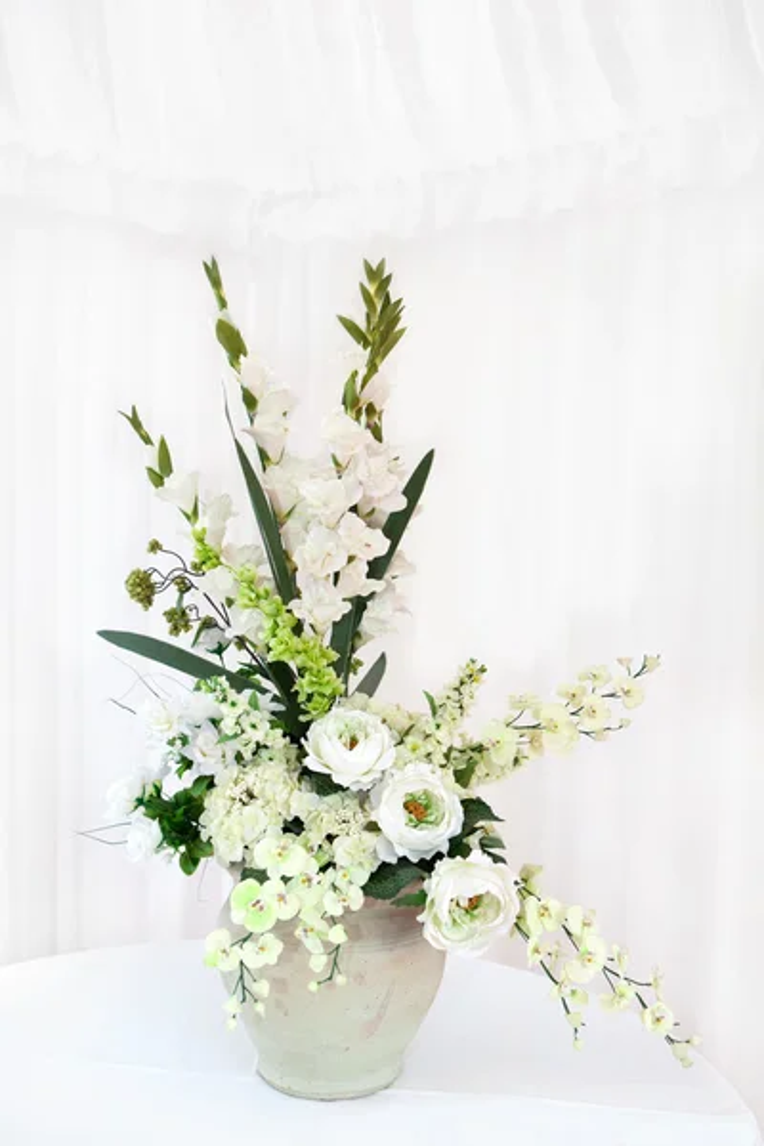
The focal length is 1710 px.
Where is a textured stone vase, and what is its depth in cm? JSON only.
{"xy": [346, 1013], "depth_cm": 201.9}
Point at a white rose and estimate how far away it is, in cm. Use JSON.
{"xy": [468, 904], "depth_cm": 195.9}
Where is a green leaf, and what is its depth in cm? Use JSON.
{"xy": [381, 564], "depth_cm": 216.3}
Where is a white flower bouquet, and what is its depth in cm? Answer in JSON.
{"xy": [325, 719], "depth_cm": 202.0}
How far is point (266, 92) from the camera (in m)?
2.73
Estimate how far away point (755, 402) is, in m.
2.72
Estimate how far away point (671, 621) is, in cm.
279.2
